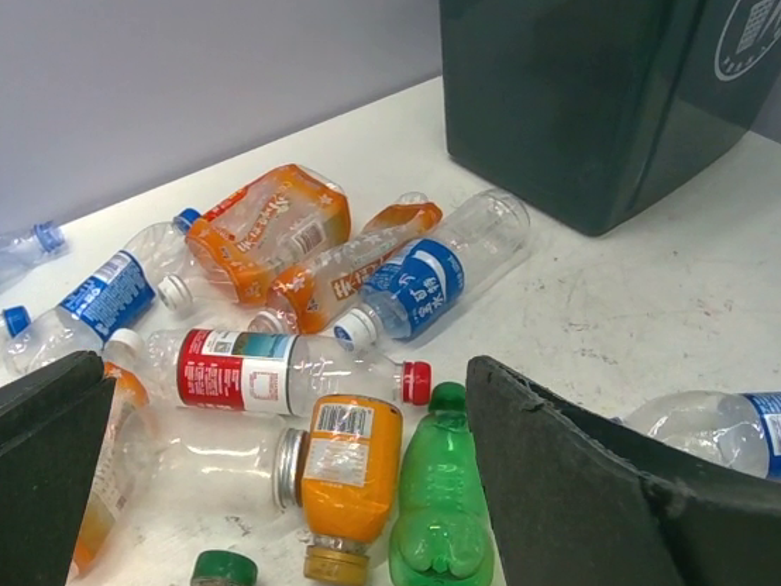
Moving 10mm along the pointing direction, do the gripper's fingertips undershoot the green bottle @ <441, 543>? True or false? True.
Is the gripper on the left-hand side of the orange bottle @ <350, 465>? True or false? True.
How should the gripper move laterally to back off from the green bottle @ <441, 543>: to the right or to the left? Left.
